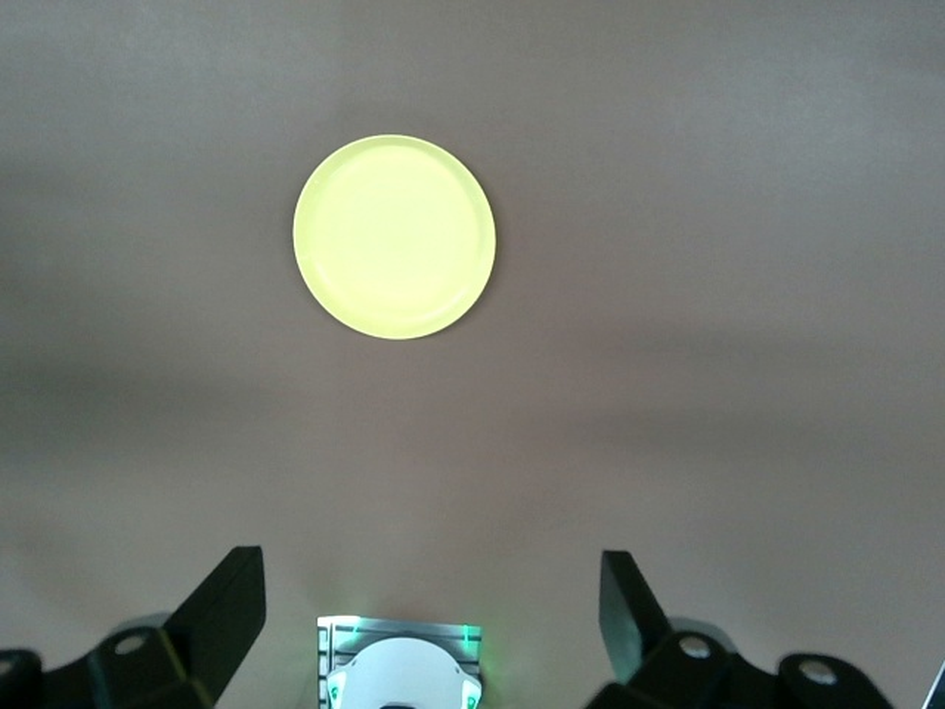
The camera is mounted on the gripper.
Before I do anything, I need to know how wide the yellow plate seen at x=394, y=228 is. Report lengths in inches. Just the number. 7.2
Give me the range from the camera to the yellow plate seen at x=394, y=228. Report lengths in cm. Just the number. 53.2
